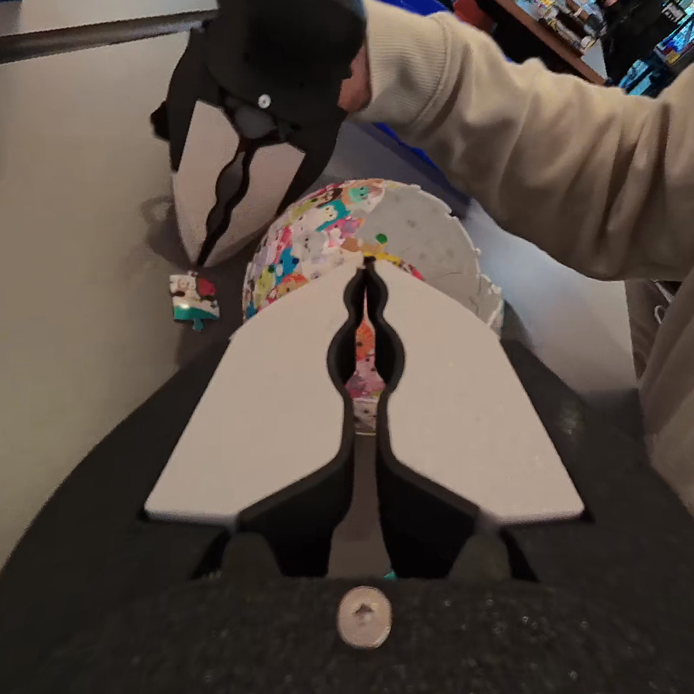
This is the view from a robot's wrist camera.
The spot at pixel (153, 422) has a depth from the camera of 0.080 metres.
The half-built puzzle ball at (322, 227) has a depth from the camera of 0.183 metres.
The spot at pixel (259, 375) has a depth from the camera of 0.088 metres.
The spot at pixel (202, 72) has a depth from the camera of 0.225 metres.
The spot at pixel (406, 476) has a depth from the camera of 0.071 metres.
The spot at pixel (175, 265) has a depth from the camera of 0.276 metres.
